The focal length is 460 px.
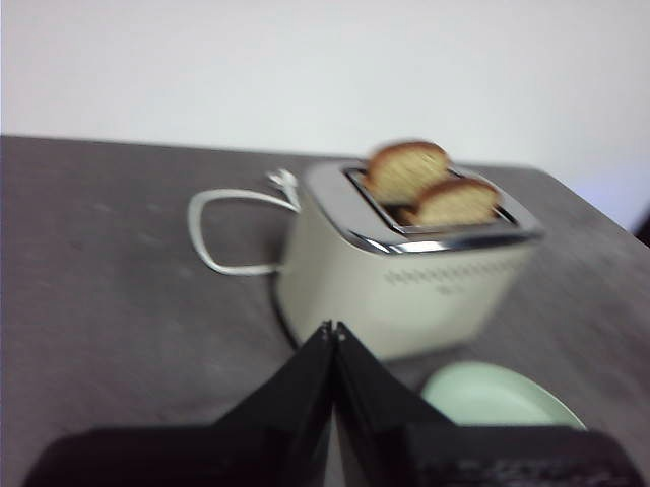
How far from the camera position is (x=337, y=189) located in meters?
0.449

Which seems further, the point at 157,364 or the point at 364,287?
the point at 157,364

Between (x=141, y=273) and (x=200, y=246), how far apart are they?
0.081 metres

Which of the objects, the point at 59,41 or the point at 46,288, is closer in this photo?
the point at 46,288

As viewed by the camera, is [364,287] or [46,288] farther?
[46,288]

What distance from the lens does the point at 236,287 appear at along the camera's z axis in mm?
558

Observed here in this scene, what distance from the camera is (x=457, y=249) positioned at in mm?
416

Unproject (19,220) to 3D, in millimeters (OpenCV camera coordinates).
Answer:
(-376, -28, 557)

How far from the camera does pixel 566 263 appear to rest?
81.1cm

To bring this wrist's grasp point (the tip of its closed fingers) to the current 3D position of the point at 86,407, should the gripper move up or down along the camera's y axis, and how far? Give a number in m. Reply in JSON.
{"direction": "down", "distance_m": 0.111}

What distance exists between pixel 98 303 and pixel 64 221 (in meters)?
0.153

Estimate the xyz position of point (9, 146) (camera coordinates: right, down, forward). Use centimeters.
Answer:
(-47.2, -14.3, 67.6)

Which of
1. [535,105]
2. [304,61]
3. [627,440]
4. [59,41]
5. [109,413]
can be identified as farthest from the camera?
[535,105]

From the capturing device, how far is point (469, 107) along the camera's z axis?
98.1 centimetres

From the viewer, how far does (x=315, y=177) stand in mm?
462

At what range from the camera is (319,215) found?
16.74 inches

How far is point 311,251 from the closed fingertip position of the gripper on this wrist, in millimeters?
324

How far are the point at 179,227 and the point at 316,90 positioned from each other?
379mm

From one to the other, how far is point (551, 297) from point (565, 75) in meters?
0.568

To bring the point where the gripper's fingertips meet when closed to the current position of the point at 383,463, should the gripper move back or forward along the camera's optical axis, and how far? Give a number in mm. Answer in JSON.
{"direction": "back", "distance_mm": 55}

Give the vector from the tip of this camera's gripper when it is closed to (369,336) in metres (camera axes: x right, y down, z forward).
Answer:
(0.035, 0.062, 0.332)

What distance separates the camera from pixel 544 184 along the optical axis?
3.598 ft

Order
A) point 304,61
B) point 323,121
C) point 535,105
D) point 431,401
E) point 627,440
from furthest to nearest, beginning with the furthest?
1. point 535,105
2. point 323,121
3. point 304,61
4. point 627,440
5. point 431,401

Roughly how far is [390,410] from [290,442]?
0.020 meters

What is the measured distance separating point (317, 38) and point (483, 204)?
1.603 feet

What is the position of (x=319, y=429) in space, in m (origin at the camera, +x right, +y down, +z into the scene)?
(-0.003, 0.041, 0.102)

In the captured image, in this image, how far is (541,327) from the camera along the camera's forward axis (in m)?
0.647
